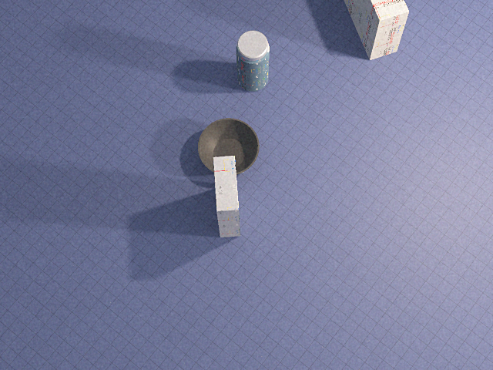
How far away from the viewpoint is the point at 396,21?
178.2 centimetres

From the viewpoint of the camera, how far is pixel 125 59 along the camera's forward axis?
192.1 centimetres

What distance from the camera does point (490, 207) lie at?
1.812 metres

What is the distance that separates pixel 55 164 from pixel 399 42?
0.722 m

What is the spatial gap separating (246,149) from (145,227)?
248 millimetres

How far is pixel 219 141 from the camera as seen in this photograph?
1.856 m

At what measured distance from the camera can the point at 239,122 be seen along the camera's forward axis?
183.1cm

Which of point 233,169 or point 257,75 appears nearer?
point 233,169

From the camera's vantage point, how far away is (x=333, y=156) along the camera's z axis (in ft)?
6.065

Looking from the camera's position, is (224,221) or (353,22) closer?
(224,221)

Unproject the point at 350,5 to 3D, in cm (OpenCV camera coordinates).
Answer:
(21.1, -36.5, 192.4)

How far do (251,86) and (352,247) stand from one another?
1.230 feet

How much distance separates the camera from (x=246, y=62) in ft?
5.808

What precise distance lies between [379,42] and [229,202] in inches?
18.49

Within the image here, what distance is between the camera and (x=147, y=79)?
1.906 metres

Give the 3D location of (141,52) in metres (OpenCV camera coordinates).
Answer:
(-0.214, -0.269, 1.925)

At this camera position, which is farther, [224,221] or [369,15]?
[369,15]
